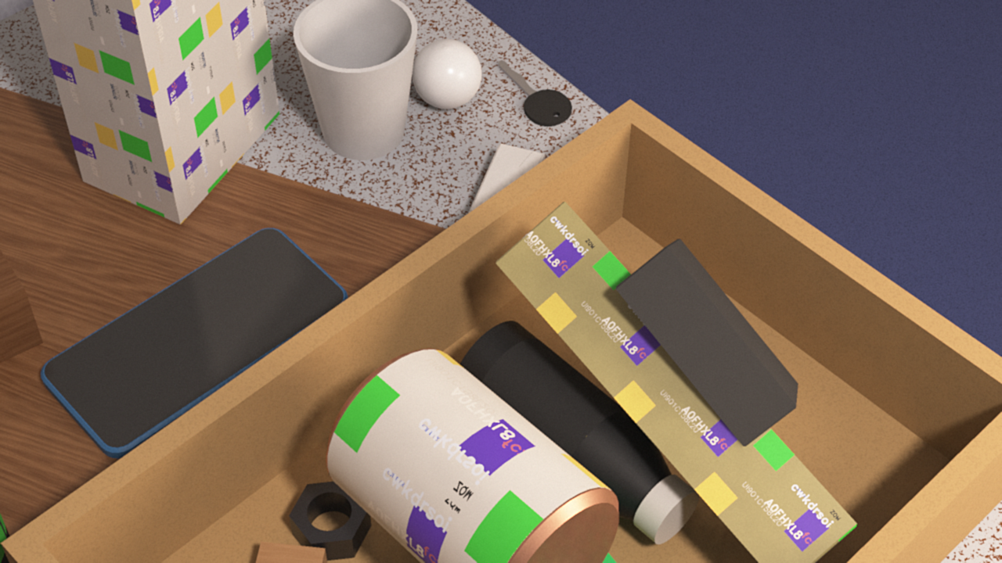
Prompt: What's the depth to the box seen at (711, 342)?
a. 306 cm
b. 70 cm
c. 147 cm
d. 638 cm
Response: b

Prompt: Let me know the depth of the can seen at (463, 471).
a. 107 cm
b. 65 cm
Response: b

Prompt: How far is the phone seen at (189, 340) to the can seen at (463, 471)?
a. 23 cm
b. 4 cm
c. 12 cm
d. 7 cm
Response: a

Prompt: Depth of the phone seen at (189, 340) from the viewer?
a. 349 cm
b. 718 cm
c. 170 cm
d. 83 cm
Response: d

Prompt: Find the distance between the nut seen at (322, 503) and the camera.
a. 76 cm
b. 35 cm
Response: a

